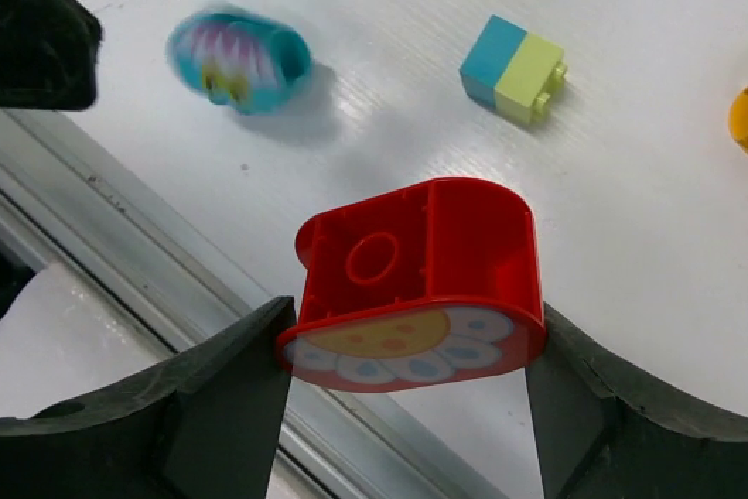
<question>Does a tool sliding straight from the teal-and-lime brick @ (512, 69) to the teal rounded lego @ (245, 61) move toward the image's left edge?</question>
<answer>Yes</answer>
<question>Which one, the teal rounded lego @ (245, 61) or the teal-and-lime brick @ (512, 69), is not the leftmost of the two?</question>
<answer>The teal-and-lime brick</answer>
